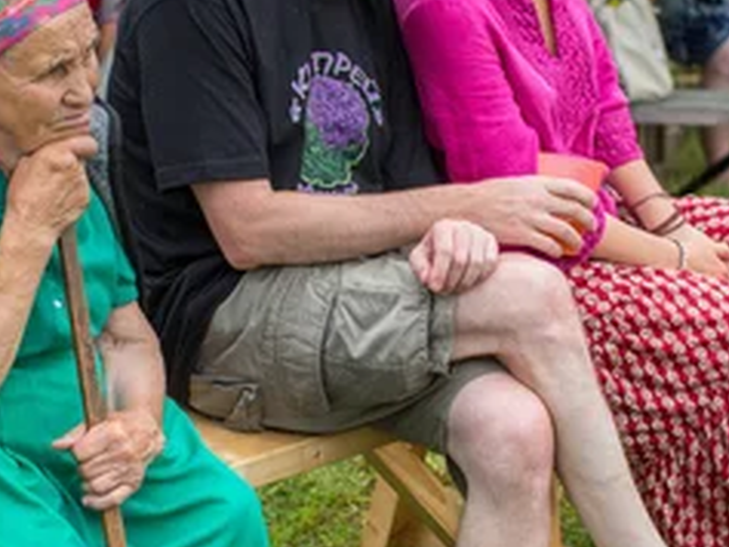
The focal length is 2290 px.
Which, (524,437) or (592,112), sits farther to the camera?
(592,112)

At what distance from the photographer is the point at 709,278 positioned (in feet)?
10.8

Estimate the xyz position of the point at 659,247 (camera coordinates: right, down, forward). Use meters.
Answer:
(0.43, -0.04, 3.33)

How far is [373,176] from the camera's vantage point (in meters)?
3.11

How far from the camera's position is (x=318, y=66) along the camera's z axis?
119 inches

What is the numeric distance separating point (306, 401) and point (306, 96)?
40cm

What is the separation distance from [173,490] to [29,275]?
35 centimetres

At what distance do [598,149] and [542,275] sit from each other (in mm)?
630

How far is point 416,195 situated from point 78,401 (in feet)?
1.78

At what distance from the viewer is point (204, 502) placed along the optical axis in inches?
110

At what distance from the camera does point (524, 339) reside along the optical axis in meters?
2.89

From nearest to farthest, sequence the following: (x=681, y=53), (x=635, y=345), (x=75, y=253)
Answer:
(x=75, y=253) → (x=635, y=345) → (x=681, y=53)

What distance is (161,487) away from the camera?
2787 mm

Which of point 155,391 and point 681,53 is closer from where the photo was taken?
point 155,391

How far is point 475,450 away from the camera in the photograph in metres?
2.87

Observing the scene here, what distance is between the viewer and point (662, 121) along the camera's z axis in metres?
5.69

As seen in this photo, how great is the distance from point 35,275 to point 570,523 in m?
1.57

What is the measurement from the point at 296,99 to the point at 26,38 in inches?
19.7

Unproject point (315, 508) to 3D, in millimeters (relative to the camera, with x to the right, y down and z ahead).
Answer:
(-87, 417, 4054)

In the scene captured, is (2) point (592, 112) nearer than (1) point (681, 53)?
Yes

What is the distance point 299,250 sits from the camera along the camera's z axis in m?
2.96

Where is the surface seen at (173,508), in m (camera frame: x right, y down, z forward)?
(-0.23, 0.29, 2.77)

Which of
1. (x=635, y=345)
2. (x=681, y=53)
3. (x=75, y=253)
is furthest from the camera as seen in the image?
(x=681, y=53)
